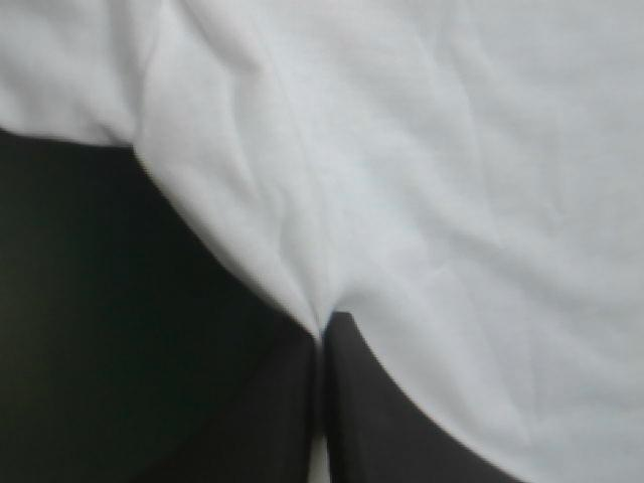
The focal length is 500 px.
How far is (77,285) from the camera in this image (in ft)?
0.483

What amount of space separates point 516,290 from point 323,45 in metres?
0.112

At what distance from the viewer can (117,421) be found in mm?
159

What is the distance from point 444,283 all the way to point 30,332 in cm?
13.2

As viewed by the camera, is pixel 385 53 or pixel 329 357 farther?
pixel 385 53

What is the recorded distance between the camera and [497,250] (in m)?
0.178

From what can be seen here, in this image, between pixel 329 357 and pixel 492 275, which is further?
pixel 492 275

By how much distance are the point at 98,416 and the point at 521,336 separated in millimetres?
150

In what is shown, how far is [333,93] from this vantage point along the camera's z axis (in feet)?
0.498

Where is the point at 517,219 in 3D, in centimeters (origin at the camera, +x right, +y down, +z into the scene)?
(7.1, 0.1, 17.8)

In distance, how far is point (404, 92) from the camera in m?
0.158

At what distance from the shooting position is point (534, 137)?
0.174 meters

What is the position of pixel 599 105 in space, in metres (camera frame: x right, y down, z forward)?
(0.099, -0.039, 0.177)

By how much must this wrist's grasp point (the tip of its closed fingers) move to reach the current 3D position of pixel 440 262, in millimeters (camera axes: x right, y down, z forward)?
(41, -16, 53)

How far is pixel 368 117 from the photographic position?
157 mm

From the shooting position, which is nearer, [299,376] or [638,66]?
[299,376]

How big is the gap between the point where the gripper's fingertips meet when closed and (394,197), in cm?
6.3

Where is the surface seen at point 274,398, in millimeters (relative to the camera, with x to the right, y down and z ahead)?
(-7, 29, 79)

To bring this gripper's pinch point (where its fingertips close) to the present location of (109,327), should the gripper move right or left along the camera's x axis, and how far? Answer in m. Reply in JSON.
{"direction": "left", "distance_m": 0.065}

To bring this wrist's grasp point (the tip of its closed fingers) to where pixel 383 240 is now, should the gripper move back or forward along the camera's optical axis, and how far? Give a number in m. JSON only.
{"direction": "forward", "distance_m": 0.041}

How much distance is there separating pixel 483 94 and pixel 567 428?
0.139 meters

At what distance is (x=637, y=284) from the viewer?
197 mm

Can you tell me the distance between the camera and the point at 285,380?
0.085 m

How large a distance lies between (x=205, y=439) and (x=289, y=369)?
0.023 metres
